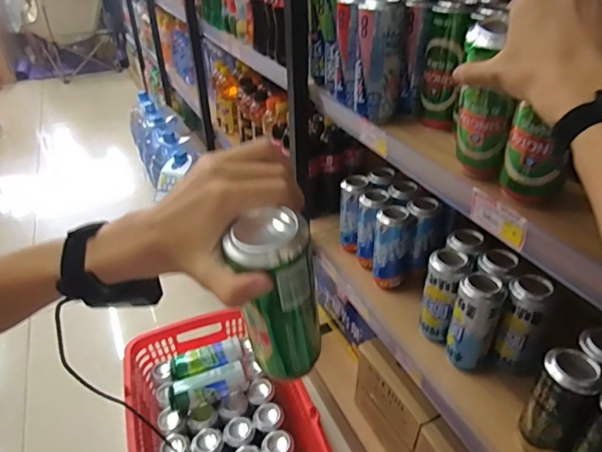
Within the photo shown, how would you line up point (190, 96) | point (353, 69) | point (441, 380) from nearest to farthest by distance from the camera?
1. point (353, 69)
2. point (441, 380)
3. point (190, 96)

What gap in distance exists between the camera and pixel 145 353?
103.2 centimetres

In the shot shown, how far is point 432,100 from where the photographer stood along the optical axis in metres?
0.62

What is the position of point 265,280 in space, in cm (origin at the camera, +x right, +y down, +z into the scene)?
(-2.5, 3.8, 30.8)

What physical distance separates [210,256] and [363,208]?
557 millimetres

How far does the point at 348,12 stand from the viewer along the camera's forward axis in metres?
0.63

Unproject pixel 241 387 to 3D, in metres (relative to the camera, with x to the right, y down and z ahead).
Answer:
(-0.128, 0.345, 0.946)

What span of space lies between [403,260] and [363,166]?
1.020 feet

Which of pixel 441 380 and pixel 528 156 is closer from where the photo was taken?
pixel 528 156

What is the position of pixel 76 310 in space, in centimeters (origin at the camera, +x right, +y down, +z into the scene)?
(-66.3, 24.9, 130.8)

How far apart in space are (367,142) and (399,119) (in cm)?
6.6

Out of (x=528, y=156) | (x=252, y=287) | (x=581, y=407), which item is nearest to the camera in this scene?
(x=252, y=287)

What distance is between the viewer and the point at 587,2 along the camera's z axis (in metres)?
0.34

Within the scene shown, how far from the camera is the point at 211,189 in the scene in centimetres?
32.8

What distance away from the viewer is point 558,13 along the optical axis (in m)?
0.34

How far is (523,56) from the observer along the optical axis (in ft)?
1.18

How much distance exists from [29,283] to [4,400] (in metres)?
1.11

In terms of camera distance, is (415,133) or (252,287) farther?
(415,133)

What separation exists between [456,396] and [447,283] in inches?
7.29

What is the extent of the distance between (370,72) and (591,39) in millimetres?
331

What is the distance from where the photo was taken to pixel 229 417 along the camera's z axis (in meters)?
0.93

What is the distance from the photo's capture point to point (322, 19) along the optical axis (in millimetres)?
738

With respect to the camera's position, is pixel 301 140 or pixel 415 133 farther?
pixel 301 140
